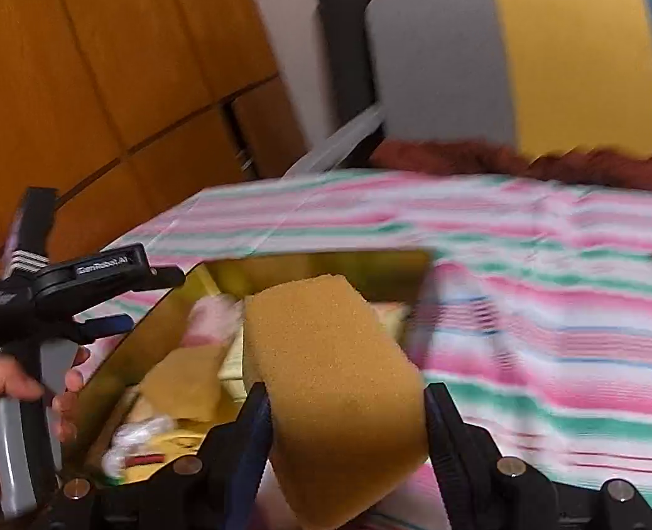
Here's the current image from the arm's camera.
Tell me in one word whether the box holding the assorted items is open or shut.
open
By how much does the camera's distance to the spot at pixel 178,174 exceed its distance to the spot at pixel 400,492? Tell me briefly.
It's 880 millimeters farther away.
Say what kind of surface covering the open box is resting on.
a striped cloth
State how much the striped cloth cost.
can't tell from the photo
Estimate depth: the orange sponge at 331,384. Tell me briefly.
I'd say 107 millimeters.
Could you work out the distance between the orange sponge at 331,384 and the spot at pixel 250,115? Tell me briefly.
That's roughly 1319 millimeters.
